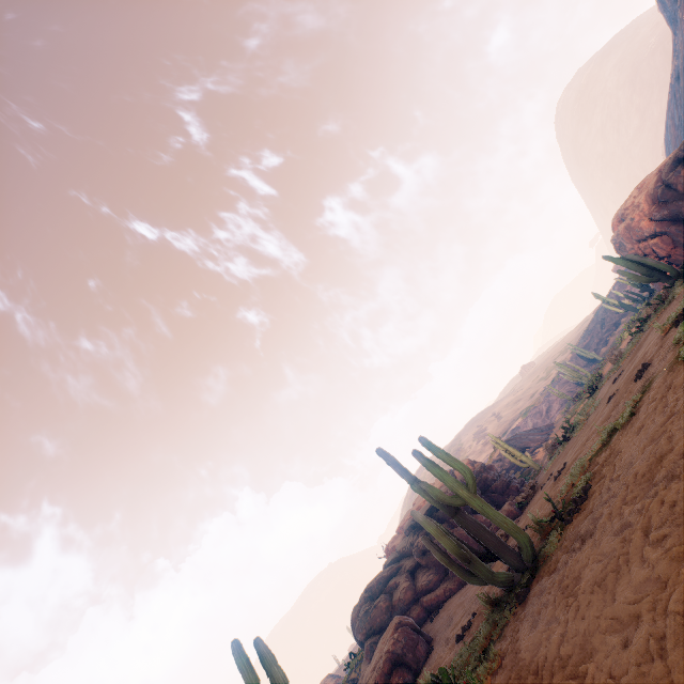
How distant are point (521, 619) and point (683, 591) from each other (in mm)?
3865

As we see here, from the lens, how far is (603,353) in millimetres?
55375

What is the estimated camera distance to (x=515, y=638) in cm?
478

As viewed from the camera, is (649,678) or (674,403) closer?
(649,678)

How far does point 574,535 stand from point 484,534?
2.05m

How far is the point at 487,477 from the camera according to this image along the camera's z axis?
1925 centimetres

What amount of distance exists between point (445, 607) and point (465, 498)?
10.6 metres

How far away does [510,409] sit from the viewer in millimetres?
71000

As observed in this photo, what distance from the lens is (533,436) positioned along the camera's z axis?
111 feet

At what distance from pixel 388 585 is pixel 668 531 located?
1907 centimetres

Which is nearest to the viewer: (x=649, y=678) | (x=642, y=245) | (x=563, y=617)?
(x=649, y=678)

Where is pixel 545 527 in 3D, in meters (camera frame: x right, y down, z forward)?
(4.38, 3.99, 7.36)

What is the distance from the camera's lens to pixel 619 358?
16266mm

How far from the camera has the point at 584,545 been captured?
15.3ft

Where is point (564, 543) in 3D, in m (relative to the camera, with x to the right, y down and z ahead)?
(3.67, 3.32, 5.63)

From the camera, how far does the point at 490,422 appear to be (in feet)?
241

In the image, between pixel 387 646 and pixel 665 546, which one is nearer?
pixel 665 546

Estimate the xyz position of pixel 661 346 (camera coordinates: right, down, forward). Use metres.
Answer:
(8.42, 0.13, 9.03)

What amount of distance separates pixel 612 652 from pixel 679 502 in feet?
4.58

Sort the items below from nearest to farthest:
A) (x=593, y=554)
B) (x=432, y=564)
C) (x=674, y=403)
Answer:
(x=593, y=554) < (x=674, y=403) < (x=432, y=564)

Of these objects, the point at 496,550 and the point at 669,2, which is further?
the point at 669,2

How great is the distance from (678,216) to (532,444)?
2035cm

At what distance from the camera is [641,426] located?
5.85m
